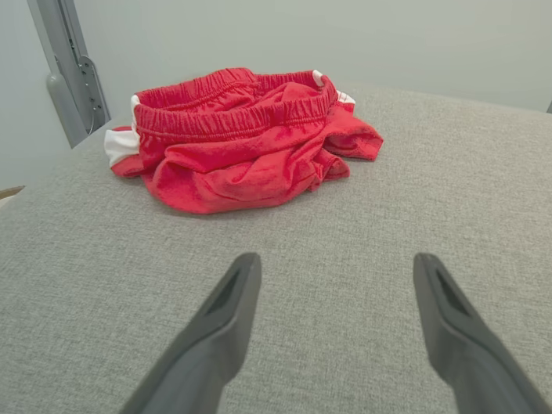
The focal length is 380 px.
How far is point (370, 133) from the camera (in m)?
0.318
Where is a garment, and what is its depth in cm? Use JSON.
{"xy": [243, 134], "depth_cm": 26.5}
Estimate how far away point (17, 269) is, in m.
0.229
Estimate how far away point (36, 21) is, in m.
0.652
